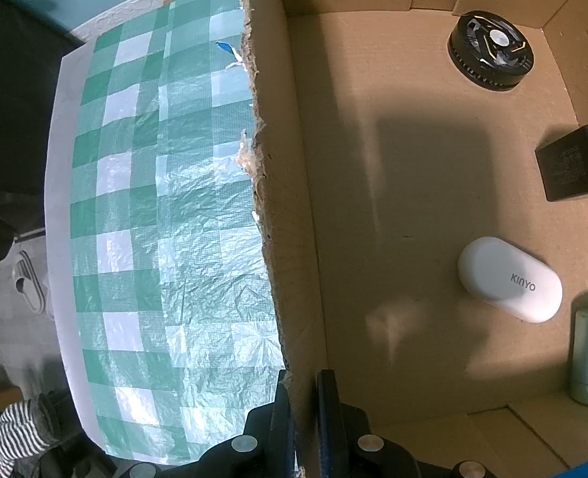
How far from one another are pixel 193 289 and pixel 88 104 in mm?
195

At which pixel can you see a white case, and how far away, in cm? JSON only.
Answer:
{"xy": [509, 279], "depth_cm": 15.6}

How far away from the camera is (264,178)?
89 mm

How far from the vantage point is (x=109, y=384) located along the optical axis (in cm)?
21.6

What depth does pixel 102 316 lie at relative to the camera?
0.719 ft

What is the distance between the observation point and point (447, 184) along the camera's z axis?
189 millimetres

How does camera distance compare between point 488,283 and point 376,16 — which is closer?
point 488,283

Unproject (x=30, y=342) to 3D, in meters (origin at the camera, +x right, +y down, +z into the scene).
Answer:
(-1.172, 0.394, 1.054)

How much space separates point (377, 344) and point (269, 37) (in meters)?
0.177

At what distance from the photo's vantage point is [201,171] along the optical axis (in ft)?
0.699

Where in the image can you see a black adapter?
(584, 163)

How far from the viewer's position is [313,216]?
0.199m

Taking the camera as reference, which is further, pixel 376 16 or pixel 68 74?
pixel 68 74

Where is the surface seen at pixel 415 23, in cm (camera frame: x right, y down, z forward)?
(8.7, -16.7, 19.8)

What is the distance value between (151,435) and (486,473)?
9.63 inches

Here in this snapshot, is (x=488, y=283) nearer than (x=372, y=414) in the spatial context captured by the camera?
Yes

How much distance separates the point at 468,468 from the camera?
0.185 feet

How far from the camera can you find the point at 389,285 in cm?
19.0

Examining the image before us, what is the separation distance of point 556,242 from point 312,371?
0.192m
